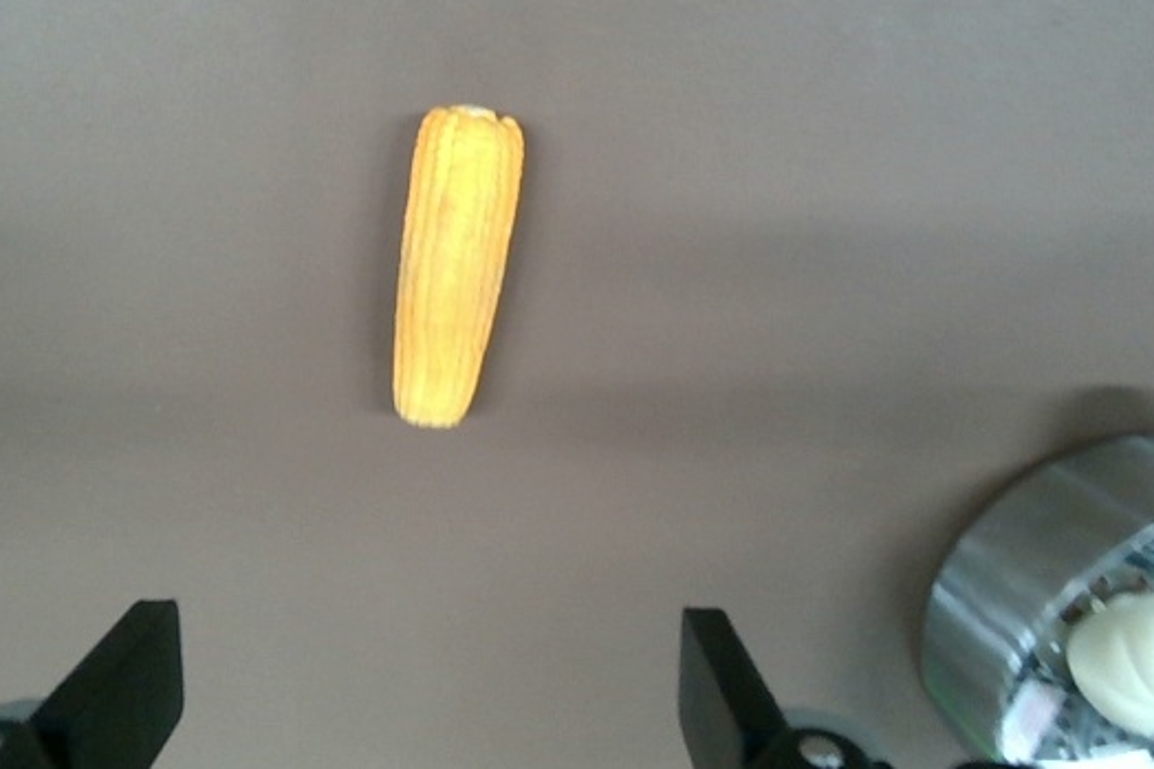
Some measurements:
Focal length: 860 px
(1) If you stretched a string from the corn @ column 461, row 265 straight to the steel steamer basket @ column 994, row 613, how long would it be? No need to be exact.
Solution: 333 millimeters.
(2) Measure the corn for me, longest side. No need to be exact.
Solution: 153 millimeters.
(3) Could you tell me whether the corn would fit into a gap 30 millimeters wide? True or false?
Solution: False.
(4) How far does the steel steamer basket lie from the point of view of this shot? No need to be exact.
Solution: 441 millimeters.
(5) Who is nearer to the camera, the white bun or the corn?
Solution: The corn.
